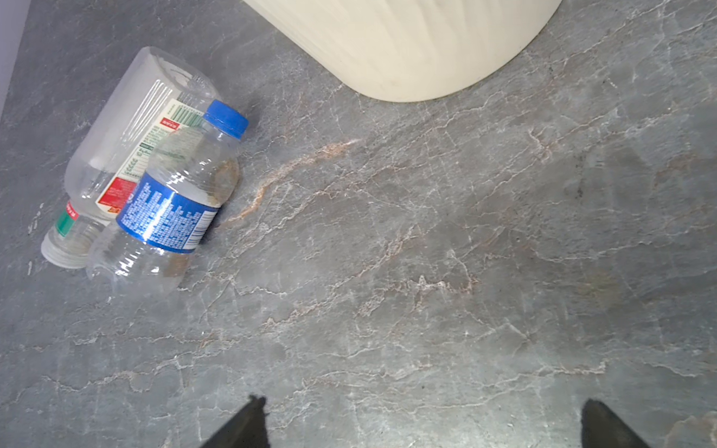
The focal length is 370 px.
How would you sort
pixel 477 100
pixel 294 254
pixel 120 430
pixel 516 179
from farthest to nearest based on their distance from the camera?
pixel 120 430 → pixel 294 254 → pixel 477 100 → pixel 516 179

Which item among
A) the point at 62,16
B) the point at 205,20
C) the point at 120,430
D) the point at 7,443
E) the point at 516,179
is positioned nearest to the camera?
the point at 516,179

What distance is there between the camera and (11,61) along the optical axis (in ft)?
2.119

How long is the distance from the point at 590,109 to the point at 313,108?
210mm

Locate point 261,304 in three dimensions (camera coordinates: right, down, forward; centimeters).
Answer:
(-7.1, 5.8, 30.3)

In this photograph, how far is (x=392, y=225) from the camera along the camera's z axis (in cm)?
25.3

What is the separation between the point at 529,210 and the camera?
206 mm

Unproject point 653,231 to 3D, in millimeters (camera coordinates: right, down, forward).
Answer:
(157, 4, 170)

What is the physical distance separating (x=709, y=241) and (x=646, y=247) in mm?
28

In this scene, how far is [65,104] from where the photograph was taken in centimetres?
53.5

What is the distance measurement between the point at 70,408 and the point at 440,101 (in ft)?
1.418

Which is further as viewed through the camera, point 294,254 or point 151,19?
point 151,19

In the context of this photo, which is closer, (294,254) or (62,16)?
(294,254)

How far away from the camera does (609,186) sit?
185 mm

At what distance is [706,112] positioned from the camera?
0.165 meters

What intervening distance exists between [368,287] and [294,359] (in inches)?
2.98

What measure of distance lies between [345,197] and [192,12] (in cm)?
30.1

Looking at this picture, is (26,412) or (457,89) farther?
(26,412)

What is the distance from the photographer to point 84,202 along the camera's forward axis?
351mm

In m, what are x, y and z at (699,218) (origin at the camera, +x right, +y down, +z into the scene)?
(0.176, -0.003, 0.160)

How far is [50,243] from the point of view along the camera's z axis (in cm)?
38.1

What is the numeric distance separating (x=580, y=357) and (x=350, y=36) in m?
0.201

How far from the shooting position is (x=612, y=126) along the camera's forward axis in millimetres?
188
